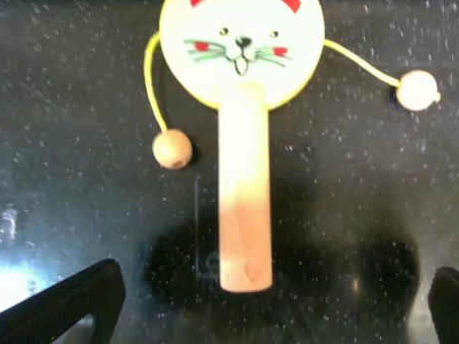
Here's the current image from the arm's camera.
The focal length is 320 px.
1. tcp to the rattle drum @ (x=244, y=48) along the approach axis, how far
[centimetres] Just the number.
2.9
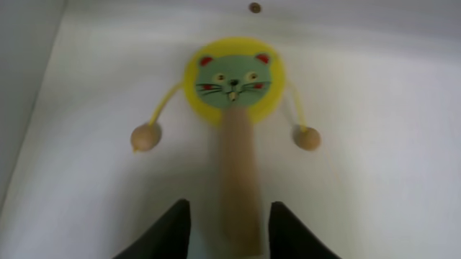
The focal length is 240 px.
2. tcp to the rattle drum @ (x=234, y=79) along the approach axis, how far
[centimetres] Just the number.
4.7
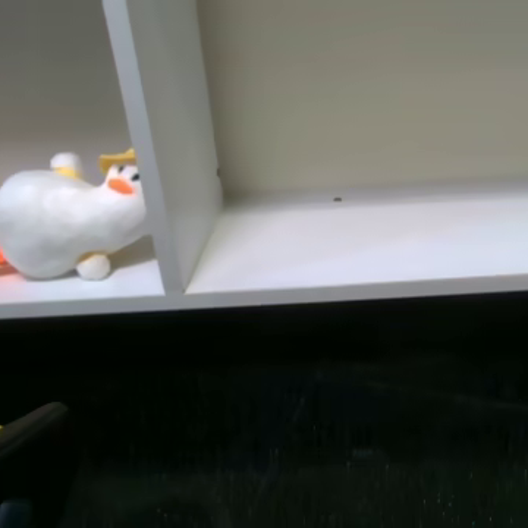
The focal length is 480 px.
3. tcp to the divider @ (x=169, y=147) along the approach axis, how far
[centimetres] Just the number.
23.2
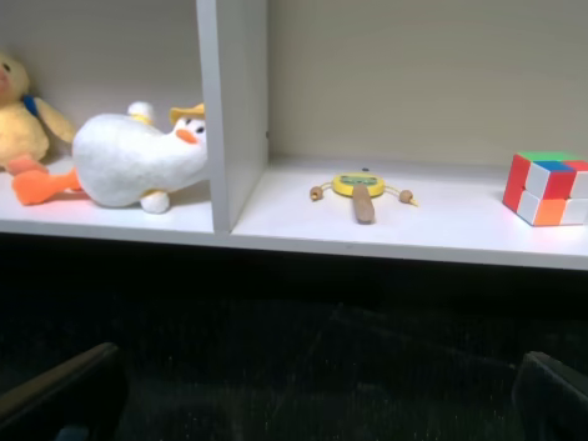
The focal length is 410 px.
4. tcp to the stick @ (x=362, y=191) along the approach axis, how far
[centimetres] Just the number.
27.1
